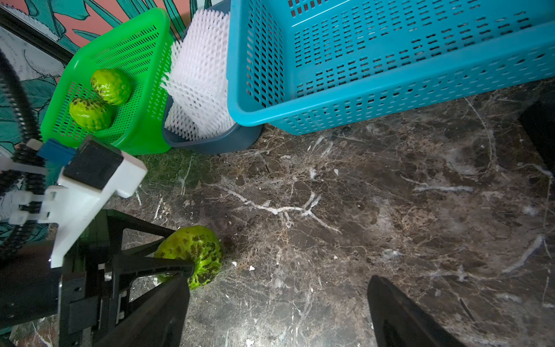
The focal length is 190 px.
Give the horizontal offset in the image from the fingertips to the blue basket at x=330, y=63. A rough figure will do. Right: 8 centimeters
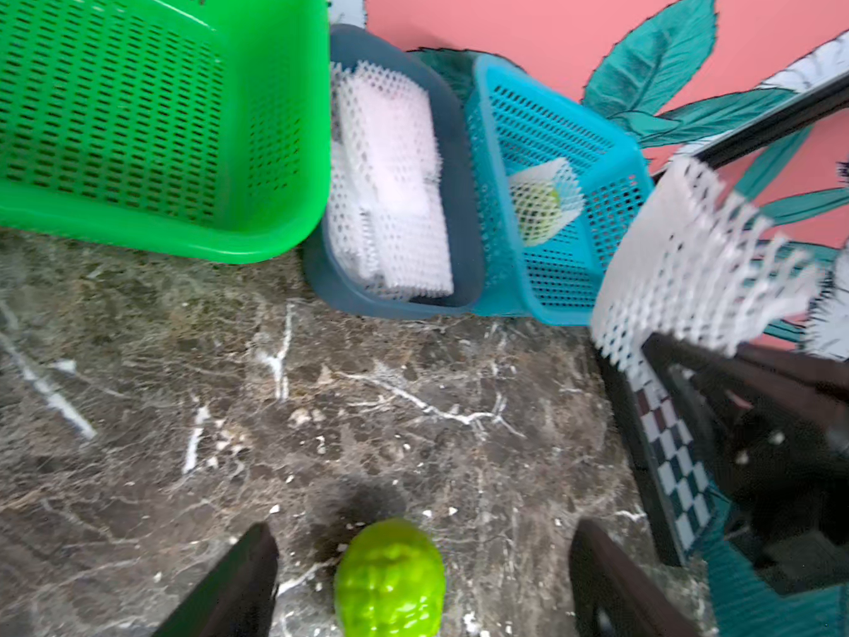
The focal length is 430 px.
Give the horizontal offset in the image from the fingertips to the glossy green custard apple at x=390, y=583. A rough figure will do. Left: 2 centimeters
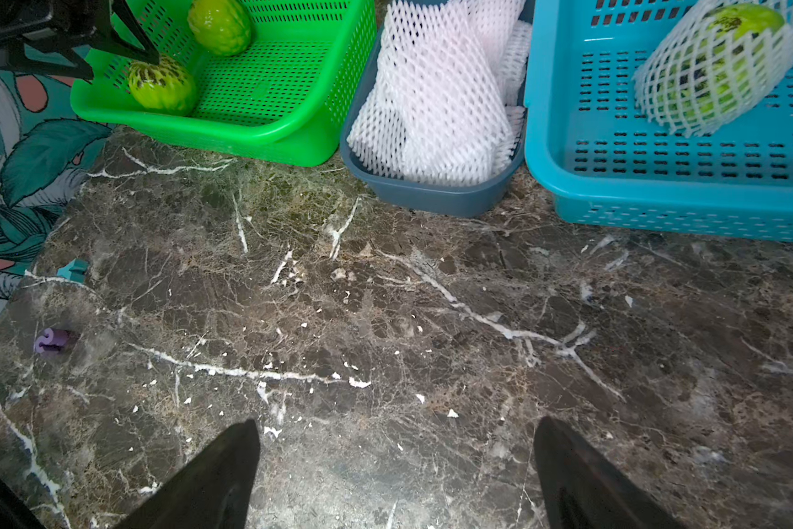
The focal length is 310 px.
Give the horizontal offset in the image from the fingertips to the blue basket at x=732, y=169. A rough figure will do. Right: 28 centimeters
